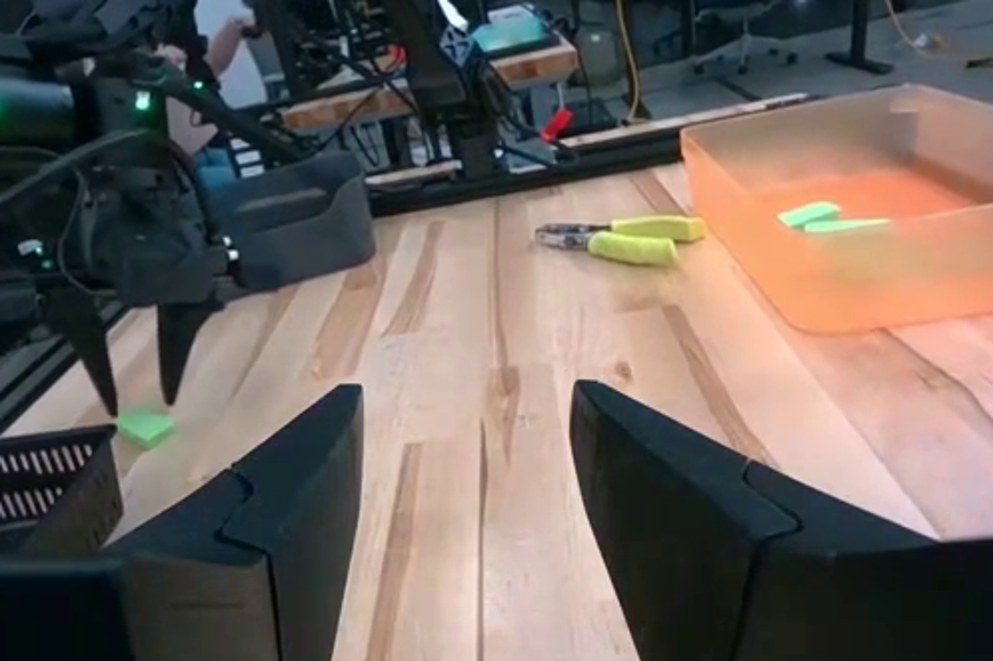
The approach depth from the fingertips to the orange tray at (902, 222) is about 22.9 centimeters.
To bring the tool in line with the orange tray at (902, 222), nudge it right.
